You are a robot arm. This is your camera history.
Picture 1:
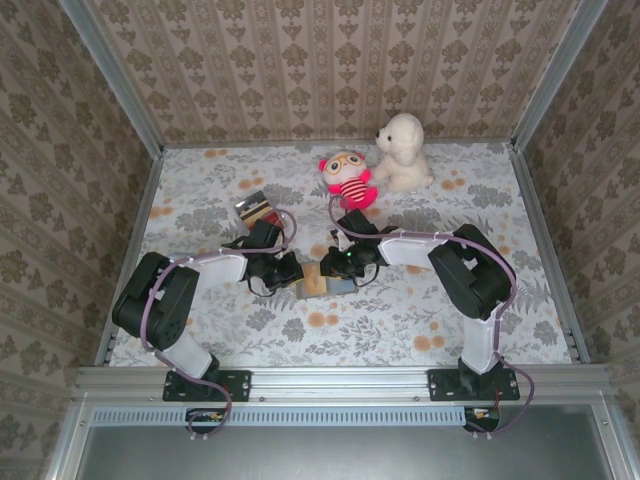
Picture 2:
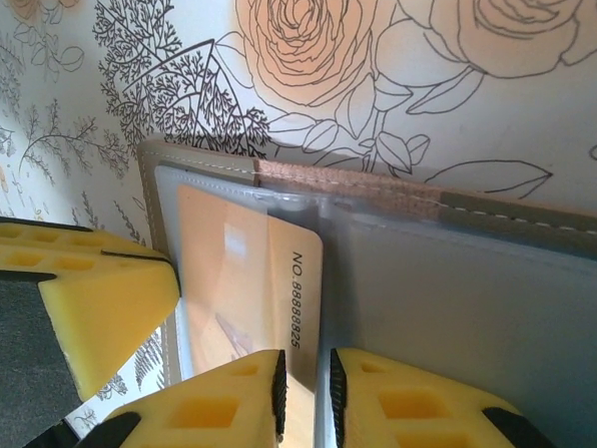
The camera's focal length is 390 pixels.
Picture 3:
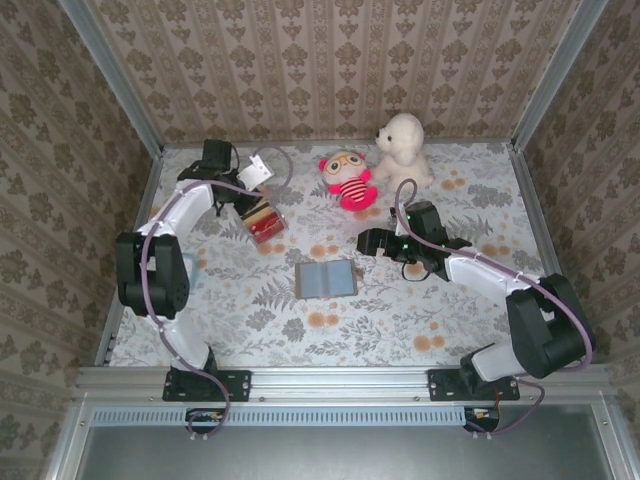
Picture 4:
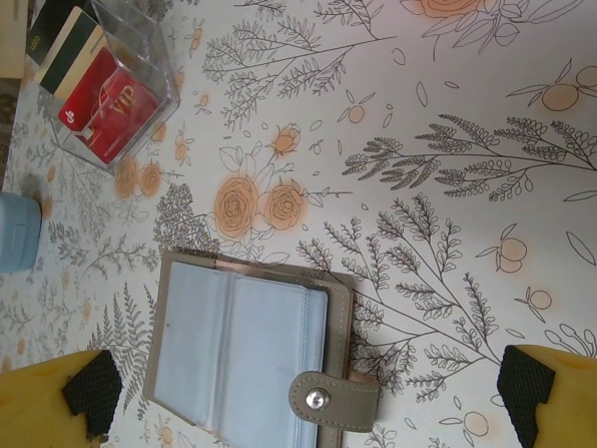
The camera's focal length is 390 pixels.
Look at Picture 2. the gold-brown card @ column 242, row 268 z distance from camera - 4.4 in
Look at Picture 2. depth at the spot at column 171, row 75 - 4.4 in
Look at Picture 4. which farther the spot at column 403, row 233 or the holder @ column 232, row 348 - the holder @ column 232, row 348
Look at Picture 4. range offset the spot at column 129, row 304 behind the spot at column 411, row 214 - 5.6 in
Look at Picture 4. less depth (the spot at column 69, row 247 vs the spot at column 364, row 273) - the spot at column 364, row 273
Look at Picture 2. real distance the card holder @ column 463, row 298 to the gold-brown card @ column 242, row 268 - 2.4 in
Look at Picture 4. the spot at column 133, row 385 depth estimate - 12.0 in
